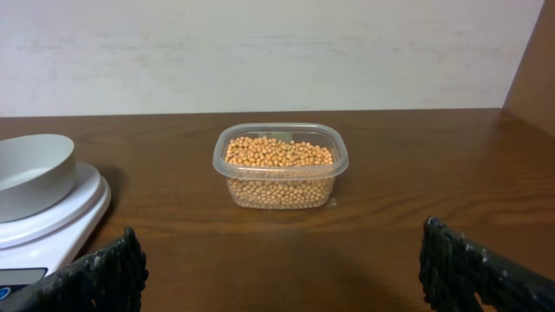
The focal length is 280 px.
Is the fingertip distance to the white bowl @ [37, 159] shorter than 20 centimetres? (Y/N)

N

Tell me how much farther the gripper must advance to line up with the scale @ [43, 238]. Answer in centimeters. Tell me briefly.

About 14.9 centimetres, forward only.

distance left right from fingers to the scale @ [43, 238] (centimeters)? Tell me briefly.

That's 23.6 centimetres to the left.

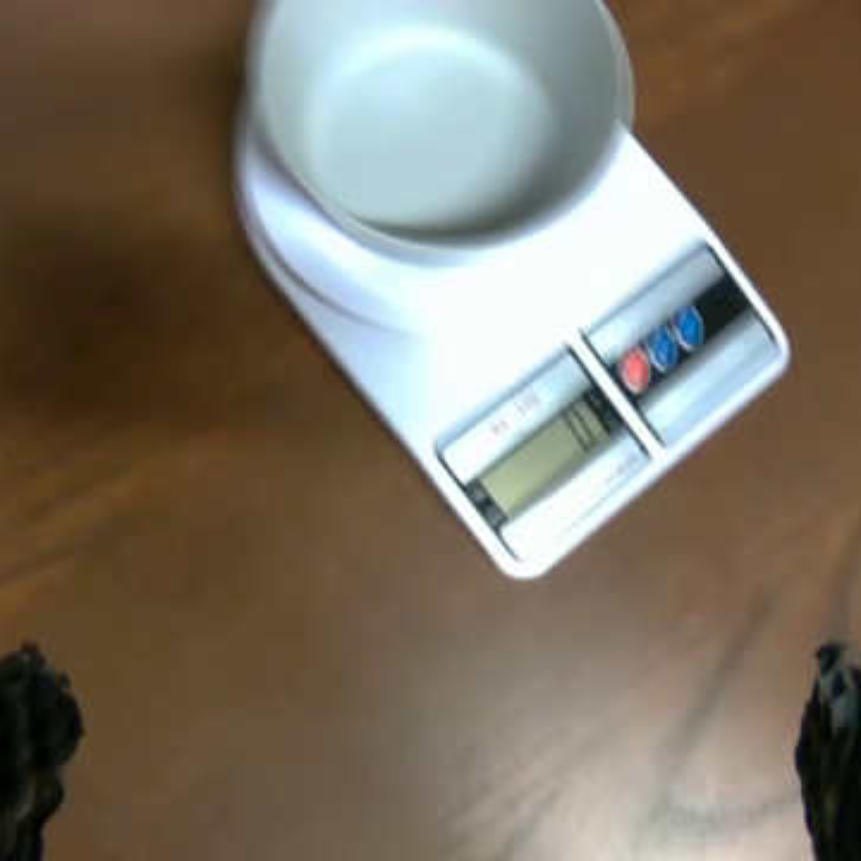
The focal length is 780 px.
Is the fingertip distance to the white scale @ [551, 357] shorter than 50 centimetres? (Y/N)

Y

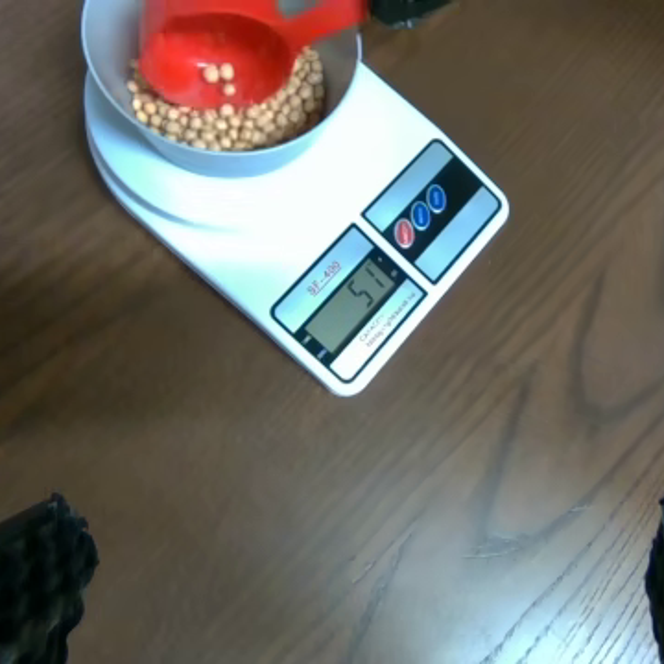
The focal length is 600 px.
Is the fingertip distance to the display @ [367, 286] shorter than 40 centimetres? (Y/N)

Y

